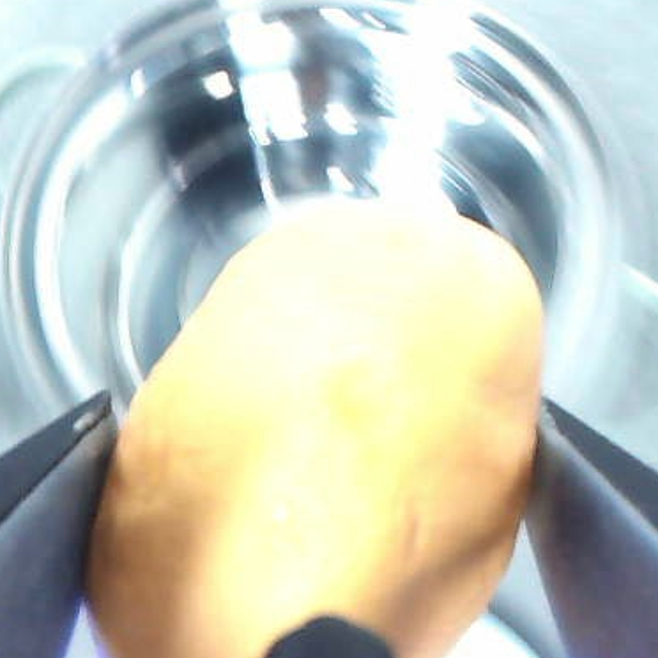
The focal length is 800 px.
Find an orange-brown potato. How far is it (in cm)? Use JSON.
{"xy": [329, 436], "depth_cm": 9.0}
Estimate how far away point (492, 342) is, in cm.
10.7
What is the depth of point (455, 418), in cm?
9.7
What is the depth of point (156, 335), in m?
0.348
